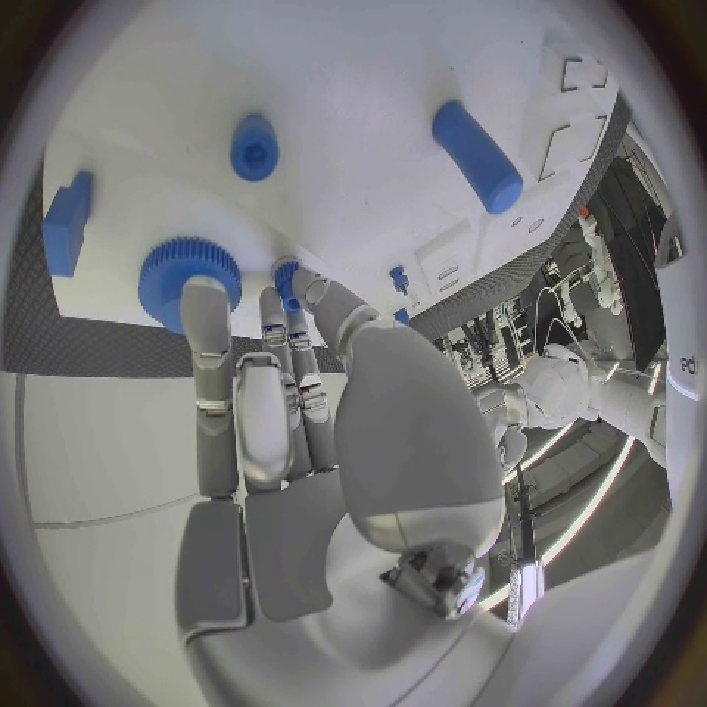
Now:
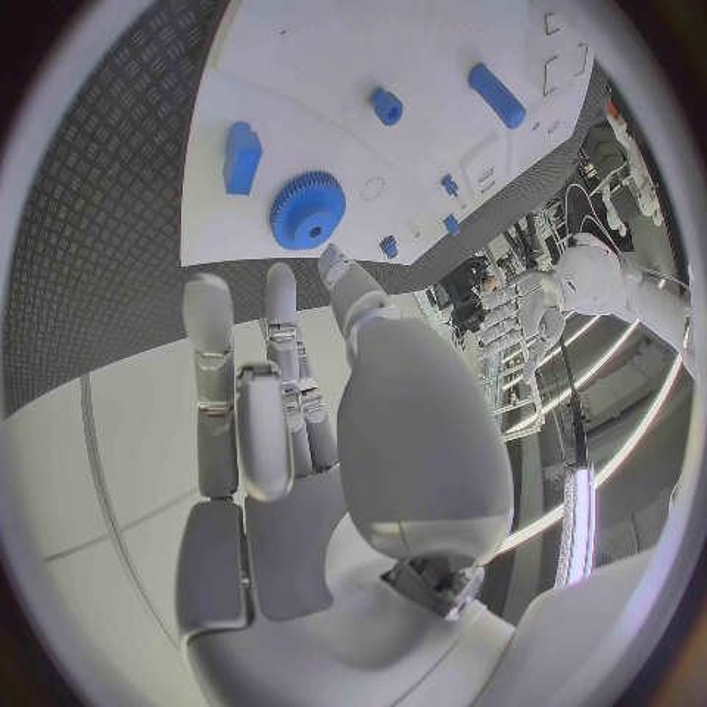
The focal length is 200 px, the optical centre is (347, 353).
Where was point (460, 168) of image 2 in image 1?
[415, 261]
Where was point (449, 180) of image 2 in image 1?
[400, 273]
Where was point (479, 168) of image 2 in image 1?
[440, 264]
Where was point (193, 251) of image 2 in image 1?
[67, 303]
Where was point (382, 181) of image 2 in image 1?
[299, 263]
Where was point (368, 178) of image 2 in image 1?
[278, 257]
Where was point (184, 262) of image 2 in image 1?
[63, 314]
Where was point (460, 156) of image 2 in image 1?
[416, 247]
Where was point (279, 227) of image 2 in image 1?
[145, 305]
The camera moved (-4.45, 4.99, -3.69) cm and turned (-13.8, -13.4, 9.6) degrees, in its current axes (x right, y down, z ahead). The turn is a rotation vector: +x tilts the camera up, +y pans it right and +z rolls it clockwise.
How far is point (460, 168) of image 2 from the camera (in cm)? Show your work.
Same point in image 1: (415, 261)
Lens distortion: too large to triangulate
Depth: about 16.7 cm
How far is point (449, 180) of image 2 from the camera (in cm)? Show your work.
Same point in image 1: (400, 273)
Lens distortion: too large to triangulate
Depth: about 17.6 cm
